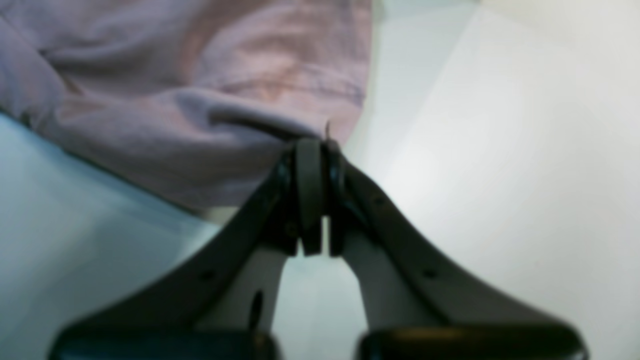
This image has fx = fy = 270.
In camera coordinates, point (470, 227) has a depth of 23.2 centimetres.
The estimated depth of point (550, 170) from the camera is 26.2 centimetres.
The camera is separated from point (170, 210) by 18.0 centimetres.
